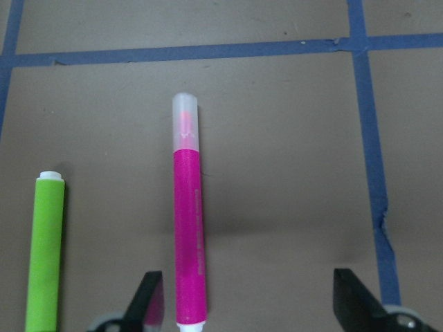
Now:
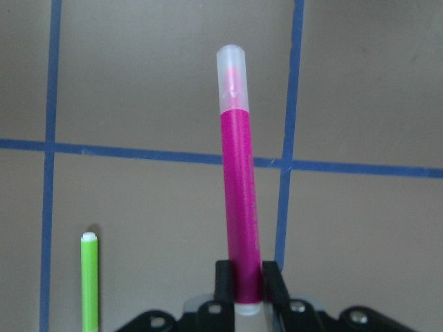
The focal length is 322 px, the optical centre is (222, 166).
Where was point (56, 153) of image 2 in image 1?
[15, 69]
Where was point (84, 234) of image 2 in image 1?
[43, 171]
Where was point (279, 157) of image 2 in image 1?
[346, 35]
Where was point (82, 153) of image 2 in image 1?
[52, 64]
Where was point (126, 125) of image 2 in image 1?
[116, 21]
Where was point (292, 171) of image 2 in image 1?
[370, 52]
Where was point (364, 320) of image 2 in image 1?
on the gripper
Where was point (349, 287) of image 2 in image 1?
out of view
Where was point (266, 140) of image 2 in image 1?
[322, 16]
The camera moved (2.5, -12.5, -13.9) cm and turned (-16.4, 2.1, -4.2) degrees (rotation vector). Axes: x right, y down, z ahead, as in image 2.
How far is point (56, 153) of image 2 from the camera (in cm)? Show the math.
Match in image 1: (15, 69)
Lens distortion: small
Without the rotation = (15, 69) rotated by (16.4, -2.1, 4.2) degrees = (-23, -68)
Shift in y = -68 − 153 = -221 px
Pixels from centre = -68 − 166 = -234 px
Depth = (focal length × move down − pixels from centre × move ahead) / shift = (322 × (-12.5) − (-234) × (-13.9)) / (-221) = (-4025 − 3252.6) / (-221) = -7277.6 / (-221) = 32.9 cm
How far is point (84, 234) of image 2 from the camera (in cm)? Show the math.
Match in image 1: (43, 171)
Lens distortion: small
Without the rotation = (43, 171) rotated by (16.4, -2.1, 4.2) degrees = (22, 61)
Shift in y = 61 − 234 = -173 px
Pixels from centre = 61 − 166 = -105 px
Depth = (focal length × move down − pixels from centre × move ahead) / shift = (322 × (-12.5) − (-105) × (-13.9)) / (-173) = (-4025 − 1459.5) / (-173) = -5484.5 / (-173) = 31.7 cm
